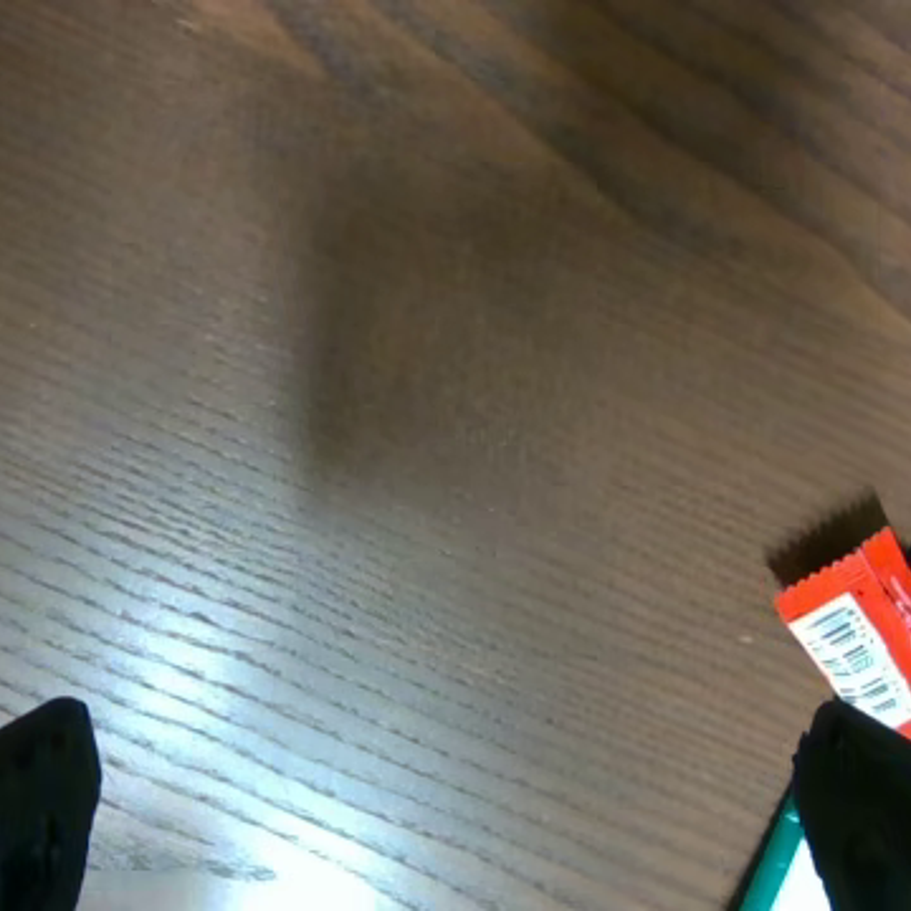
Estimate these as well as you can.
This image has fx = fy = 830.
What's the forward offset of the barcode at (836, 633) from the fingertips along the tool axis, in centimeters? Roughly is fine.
roughly 8 centimeters
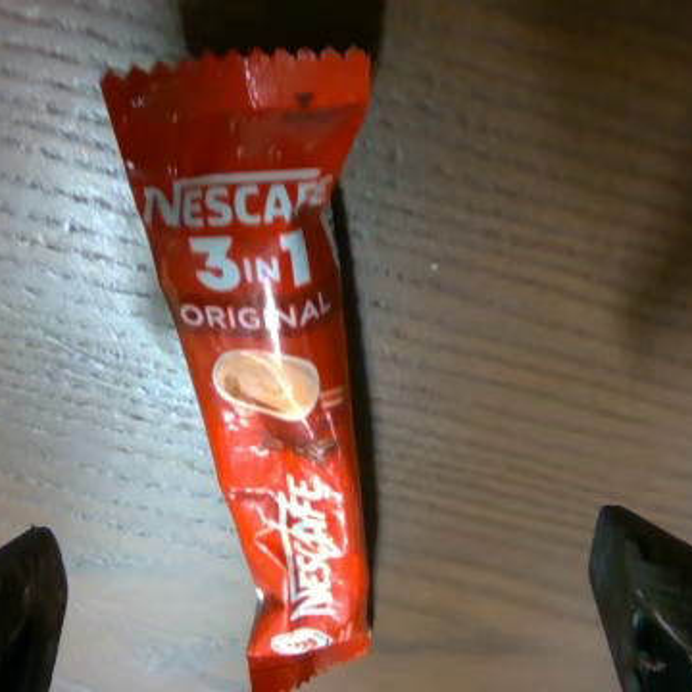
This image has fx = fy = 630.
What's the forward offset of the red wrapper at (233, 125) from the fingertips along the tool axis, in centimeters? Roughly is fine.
roughly 1 centimeter
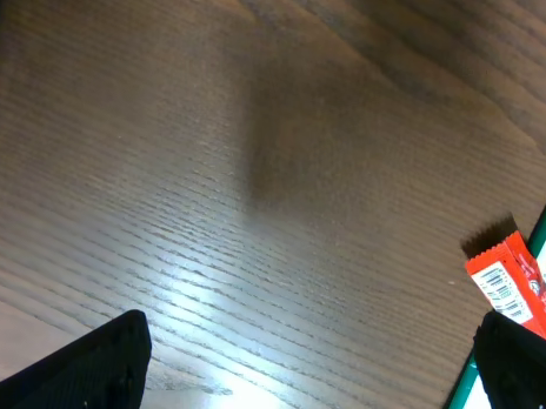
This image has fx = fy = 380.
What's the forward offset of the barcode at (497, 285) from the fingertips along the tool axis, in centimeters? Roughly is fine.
roughly 8 centimeters
